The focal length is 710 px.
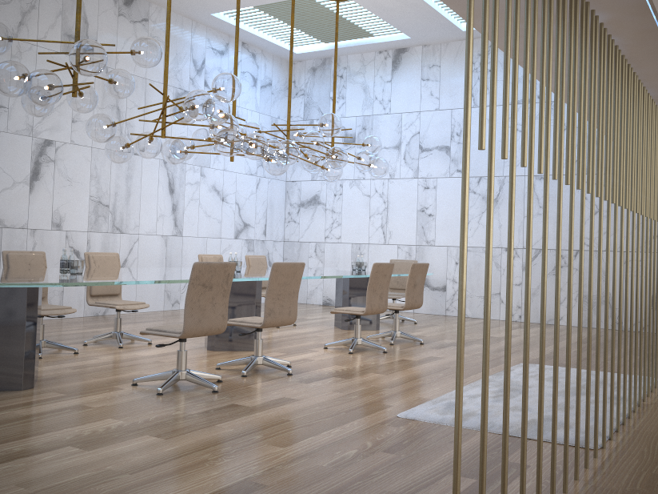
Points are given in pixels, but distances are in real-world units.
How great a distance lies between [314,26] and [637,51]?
28.7 feet

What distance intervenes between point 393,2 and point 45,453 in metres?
9.01

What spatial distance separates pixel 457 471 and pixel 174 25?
11.0 m

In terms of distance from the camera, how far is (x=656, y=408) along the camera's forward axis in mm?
5418

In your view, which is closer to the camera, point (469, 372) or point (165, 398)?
point (165, 398)

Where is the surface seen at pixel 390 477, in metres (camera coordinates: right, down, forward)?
(0.31, 1.14, 3.56)

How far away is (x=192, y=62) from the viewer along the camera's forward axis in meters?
12.2

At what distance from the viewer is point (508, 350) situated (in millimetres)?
2597

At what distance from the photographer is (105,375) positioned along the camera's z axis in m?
6.01

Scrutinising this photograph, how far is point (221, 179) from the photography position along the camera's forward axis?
13.0 meters

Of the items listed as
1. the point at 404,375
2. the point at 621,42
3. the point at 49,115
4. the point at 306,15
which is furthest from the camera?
the point at 306,15

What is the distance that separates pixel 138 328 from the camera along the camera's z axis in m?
9.30

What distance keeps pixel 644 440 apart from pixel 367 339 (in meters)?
4.02

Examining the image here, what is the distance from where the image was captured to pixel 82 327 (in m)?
9.19

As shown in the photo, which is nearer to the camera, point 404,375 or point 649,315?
point 649,315

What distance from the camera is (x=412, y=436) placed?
4357 mm

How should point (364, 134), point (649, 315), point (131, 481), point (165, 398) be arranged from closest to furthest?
point (131, 481), point (165, 398), point (649, 315), point (364, 134)

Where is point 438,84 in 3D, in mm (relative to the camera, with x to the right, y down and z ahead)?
(2023, -2999, 12990)

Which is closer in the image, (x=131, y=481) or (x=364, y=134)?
(x=131, y=481)

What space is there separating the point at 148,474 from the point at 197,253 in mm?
9175

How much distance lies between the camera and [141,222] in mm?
11372

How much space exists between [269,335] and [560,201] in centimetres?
631

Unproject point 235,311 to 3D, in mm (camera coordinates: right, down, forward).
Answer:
(-1000, 691, 7619)
